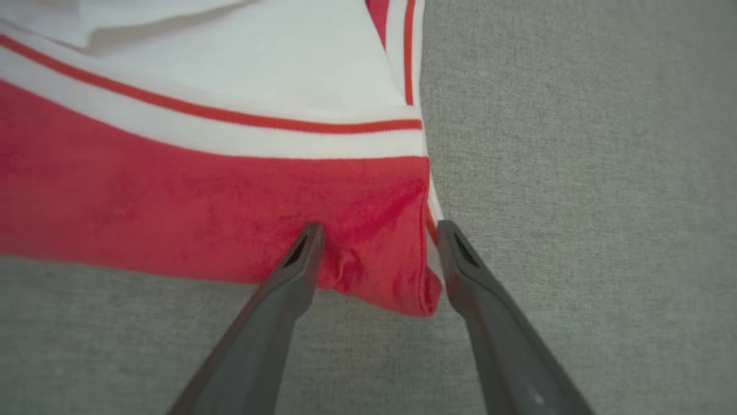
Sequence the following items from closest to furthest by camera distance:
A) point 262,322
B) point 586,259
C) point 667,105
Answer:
1. point 262,322
2. point 586,259
3. point 667,105

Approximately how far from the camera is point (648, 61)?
14.8 cm

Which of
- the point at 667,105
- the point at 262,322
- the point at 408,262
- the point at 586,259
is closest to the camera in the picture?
the point at 262,322

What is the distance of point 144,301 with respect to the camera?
3.61 inches

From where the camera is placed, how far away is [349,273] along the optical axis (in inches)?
3.92

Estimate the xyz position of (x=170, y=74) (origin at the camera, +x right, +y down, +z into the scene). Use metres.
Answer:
(-0.072, -0.048, 0.102)

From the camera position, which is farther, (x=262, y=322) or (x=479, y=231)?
(x=479, y=231)

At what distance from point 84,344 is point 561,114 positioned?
205mm

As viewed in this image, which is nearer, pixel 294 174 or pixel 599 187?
pixel 294 174

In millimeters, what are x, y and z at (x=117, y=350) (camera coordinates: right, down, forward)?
(-81, 47, 89)

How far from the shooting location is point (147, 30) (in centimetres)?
10.2

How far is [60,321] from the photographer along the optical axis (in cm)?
8.7

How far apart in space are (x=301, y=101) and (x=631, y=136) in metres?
0.157

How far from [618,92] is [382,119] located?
12.7 cm

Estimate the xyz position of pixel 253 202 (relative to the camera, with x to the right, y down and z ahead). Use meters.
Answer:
(-0.040, -0.002, 0.099)

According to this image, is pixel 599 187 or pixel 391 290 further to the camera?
pixel 599 187

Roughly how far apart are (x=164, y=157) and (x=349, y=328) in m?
0.088

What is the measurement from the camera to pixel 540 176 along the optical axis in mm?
122

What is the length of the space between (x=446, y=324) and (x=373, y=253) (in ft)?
0.129

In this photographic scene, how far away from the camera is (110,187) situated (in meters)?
0.092

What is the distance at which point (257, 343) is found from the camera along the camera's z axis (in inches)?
2.41

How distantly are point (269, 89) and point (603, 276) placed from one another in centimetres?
15.7

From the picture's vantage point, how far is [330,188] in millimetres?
103
